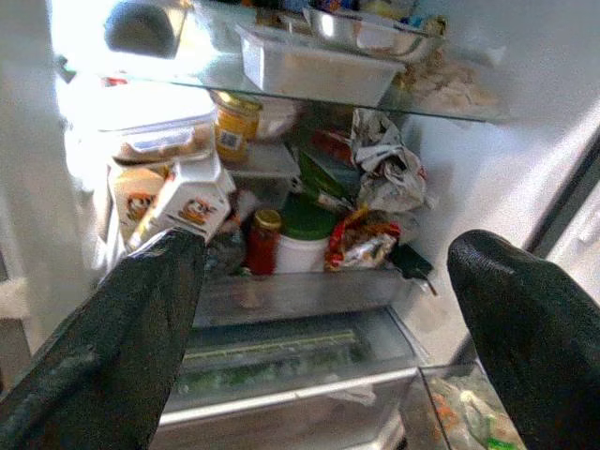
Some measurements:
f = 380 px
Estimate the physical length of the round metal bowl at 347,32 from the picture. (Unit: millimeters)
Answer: 131
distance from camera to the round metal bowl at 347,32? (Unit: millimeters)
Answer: 366
